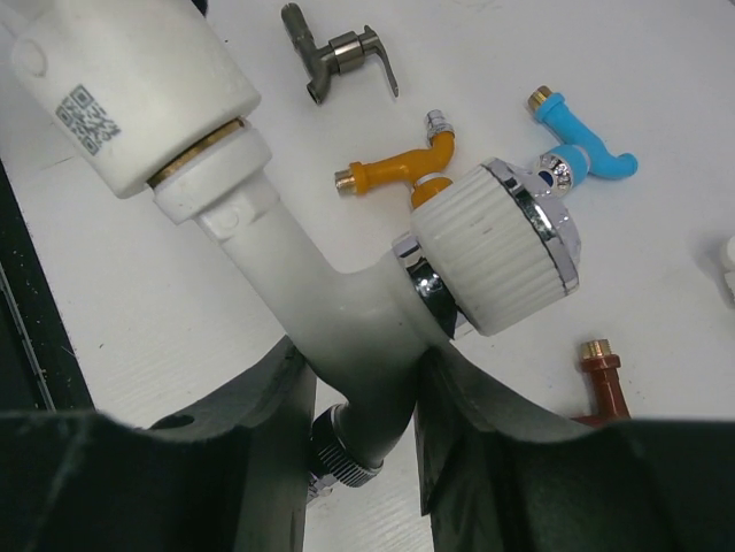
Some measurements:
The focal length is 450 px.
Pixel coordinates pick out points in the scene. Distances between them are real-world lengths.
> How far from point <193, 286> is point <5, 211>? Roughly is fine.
7 inches
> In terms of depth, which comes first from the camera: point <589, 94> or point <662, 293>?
point <662, 293>
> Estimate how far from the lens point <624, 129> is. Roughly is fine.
16 inches
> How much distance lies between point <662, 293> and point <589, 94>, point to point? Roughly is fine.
8 inches
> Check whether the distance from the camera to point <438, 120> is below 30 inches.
yes
